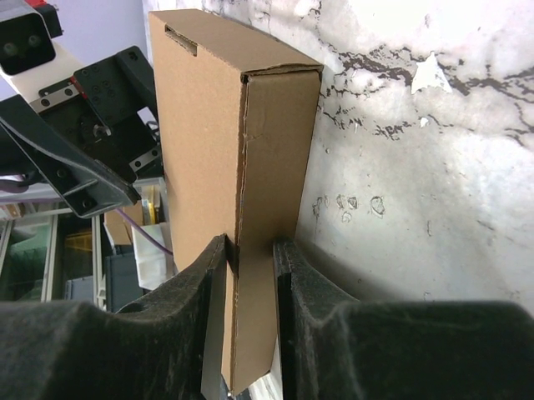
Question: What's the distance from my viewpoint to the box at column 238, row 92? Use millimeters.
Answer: approx. 102 millimetres

